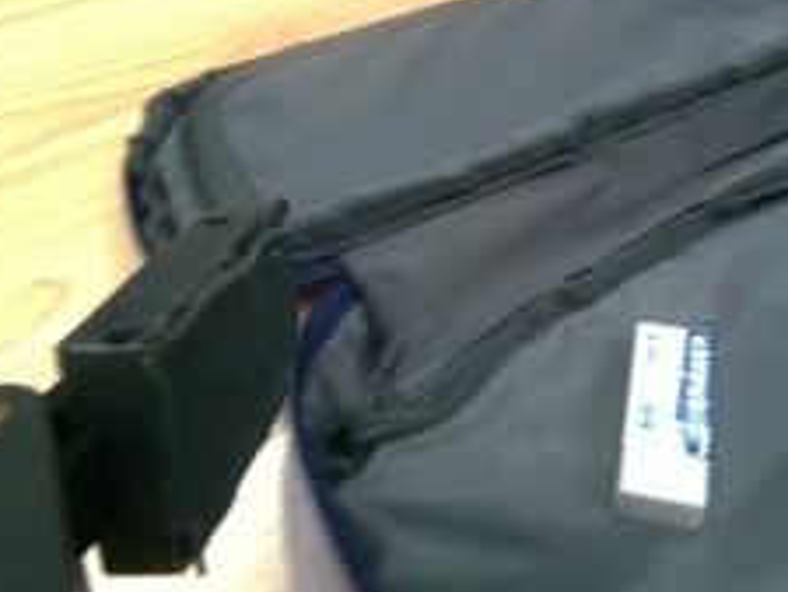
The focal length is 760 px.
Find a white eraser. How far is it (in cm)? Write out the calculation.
Position in the image: (667, 422)
Endpoints: (658, 520), (681, 326)
Size in pixels = sqrt((681 - 658)^2 + (520 - 326)^2) = 195 px
Actual size: about 4.3 cm
Depth = focal length * actual size / size in pixels = 760 * 4.3 / 195 = 16.8 cm
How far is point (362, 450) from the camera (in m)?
0.162
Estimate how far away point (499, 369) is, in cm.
17.8
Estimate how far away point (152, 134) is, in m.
0.201
